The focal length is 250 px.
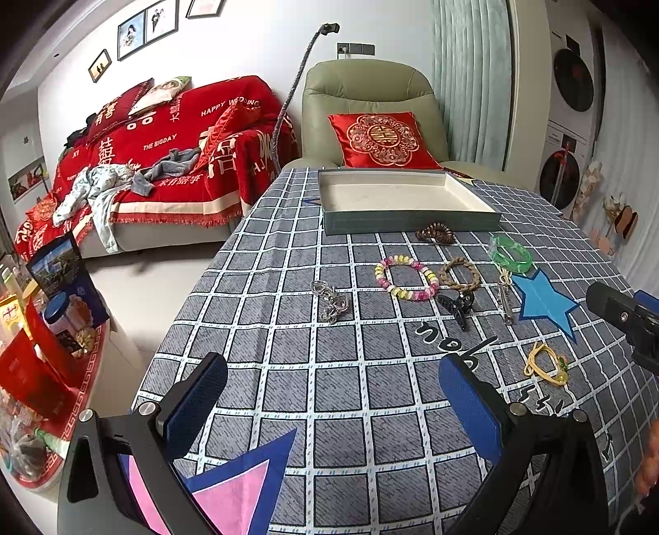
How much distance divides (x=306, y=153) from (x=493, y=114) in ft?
3.14

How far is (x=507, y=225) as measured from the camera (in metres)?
0.38

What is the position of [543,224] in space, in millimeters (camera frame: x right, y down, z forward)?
(453, -123, 398)

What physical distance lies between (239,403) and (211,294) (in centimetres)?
13.7

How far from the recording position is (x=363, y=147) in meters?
0.93

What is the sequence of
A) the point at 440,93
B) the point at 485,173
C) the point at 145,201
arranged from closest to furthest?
the point at 485,173 < the point at 145,201 < the point at 440,93

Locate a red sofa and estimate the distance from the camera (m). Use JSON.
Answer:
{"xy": [152, 130], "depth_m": 1.199}

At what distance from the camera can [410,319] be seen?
0.23m

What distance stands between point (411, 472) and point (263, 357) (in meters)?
0.15

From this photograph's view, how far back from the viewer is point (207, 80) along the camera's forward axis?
1250mm

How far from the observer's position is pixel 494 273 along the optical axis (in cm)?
27.5

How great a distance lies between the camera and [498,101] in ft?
2.53

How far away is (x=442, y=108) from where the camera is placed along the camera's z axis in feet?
4.04

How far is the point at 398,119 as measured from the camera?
0.98 meters

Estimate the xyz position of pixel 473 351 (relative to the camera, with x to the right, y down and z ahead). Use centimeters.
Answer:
(12.5, 6.2, 19.4)

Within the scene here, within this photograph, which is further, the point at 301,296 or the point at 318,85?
the point at 318,85

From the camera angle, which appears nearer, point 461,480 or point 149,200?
point 461,480

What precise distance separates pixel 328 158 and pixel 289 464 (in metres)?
1.21
